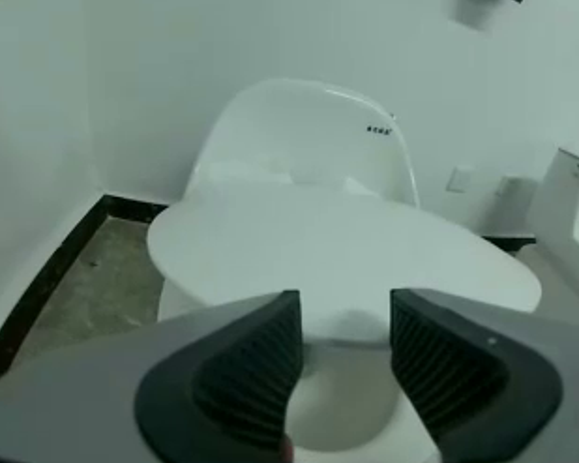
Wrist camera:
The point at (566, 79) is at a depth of 24.8 inches.
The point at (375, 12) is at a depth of 22.6 inches.
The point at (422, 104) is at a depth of 29.0 inches.
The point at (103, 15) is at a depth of 23.4 inches.
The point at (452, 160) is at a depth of 33.8 inches.
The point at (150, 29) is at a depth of 24.6 inches.
